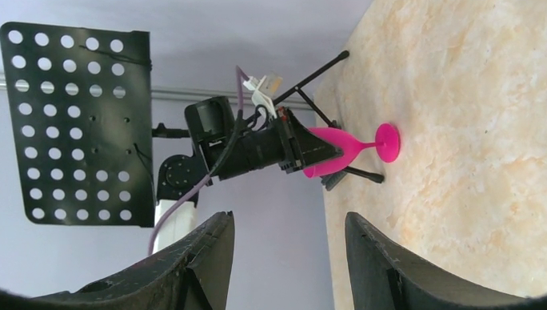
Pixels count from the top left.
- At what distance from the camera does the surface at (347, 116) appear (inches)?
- 33 inches
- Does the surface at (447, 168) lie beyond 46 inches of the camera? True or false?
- False
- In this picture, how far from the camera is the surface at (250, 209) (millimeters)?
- 965 millimeters
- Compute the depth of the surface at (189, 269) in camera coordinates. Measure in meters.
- 0.09 meters
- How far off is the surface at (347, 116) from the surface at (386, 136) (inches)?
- 8 inches
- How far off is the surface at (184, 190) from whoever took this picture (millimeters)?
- 496 millimeters
